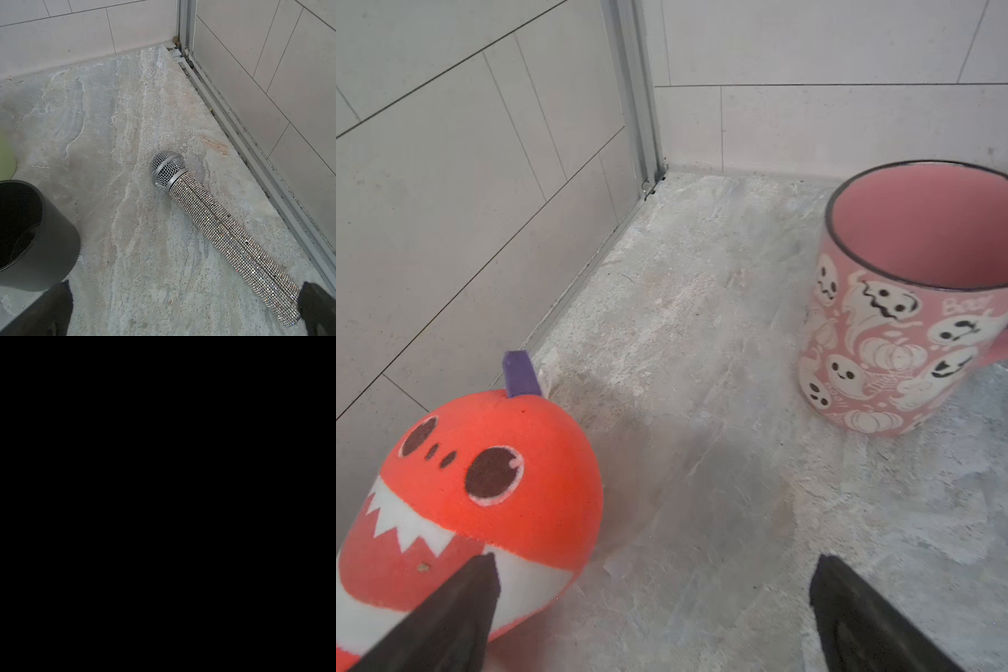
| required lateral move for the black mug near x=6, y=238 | left |
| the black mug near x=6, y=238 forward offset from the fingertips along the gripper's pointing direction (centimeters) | 14.0 |
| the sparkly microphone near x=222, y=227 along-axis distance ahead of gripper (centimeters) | 14.1 |
